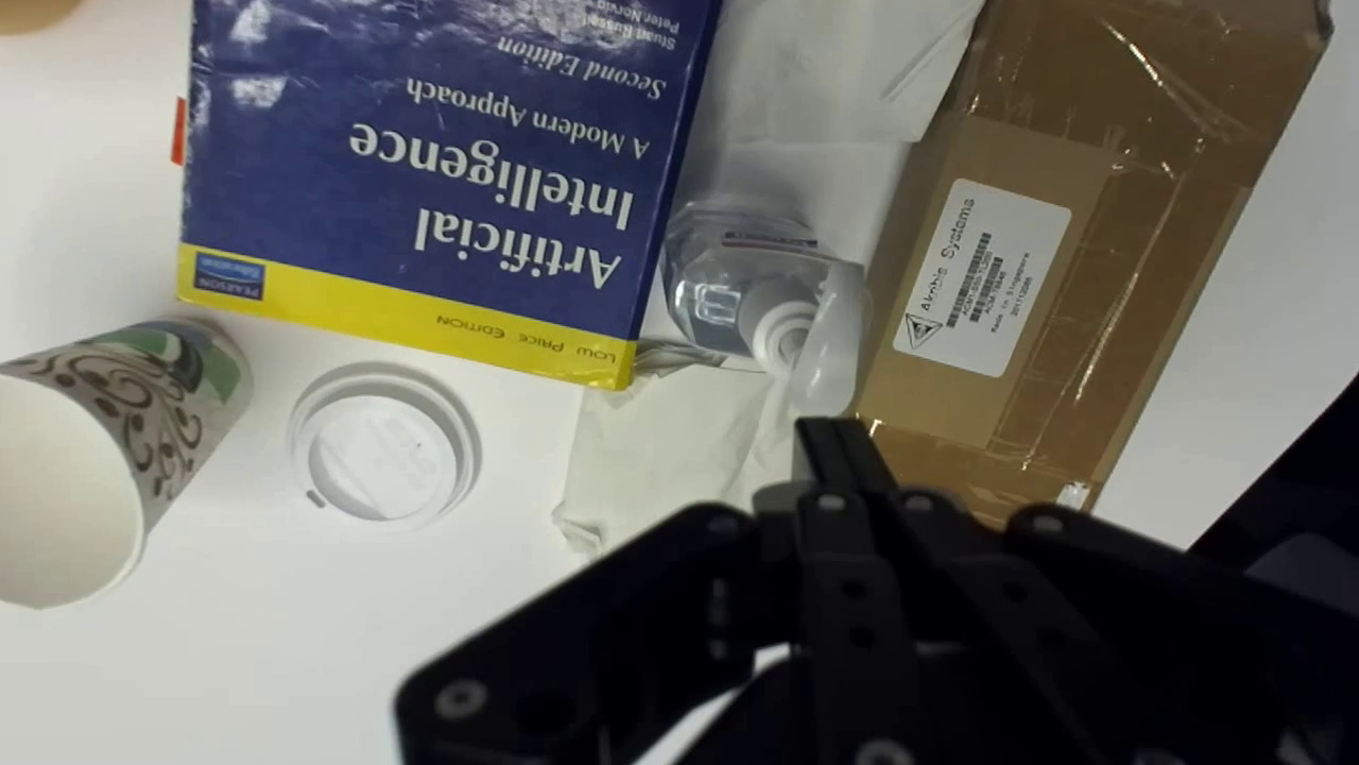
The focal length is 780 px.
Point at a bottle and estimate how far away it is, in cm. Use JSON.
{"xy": [706, 292], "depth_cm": 27.8}
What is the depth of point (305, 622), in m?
0.43
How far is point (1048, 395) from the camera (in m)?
0.35
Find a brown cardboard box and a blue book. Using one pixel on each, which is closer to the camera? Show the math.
Brown cardboard box: at (1050, 309), depth ≈ 33.9 cm
Blue book: at (425, 180), depth ≈ 30.4 cm
Comparison: 30.4 < 33.9
Closer to the camera: blue book
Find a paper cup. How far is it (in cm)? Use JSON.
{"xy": [128, 426], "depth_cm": 27.0}
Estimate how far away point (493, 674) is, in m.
0.09
